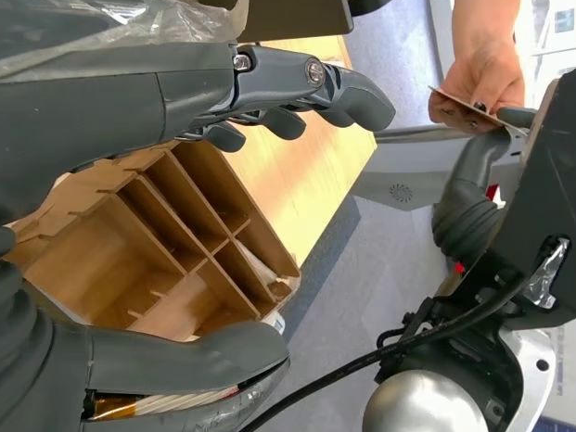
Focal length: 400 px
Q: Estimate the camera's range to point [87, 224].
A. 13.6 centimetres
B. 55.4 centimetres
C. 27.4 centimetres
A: C.
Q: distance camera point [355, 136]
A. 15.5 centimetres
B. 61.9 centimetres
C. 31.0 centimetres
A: B.
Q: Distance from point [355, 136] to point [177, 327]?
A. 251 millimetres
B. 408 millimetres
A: B.
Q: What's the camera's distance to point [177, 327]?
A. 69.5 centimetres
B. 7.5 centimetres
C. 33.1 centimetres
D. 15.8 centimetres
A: C.
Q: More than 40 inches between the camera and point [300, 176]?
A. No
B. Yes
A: A.
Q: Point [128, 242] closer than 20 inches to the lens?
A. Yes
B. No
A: A.
